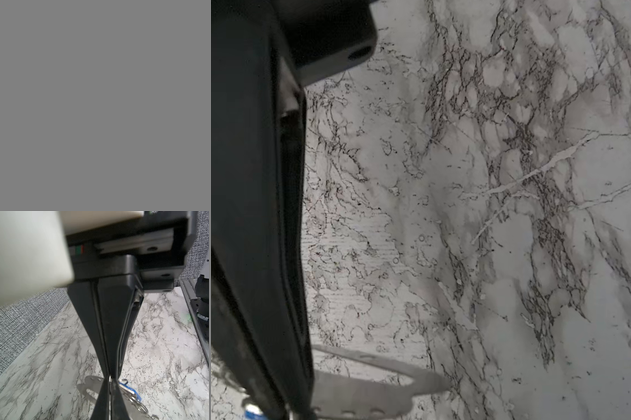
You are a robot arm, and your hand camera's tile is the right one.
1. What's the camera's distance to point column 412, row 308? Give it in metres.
Approximately 0.336 metres.
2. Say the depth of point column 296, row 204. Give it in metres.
Approximately 0.096 metres.
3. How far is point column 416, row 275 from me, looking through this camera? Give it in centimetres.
Approximately 34.3 centimetres.
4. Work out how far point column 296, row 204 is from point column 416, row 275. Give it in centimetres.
Approximately 25.4 centimetres.
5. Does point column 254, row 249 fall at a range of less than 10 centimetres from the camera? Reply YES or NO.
YES.
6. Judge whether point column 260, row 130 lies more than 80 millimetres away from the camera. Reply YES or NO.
NO.
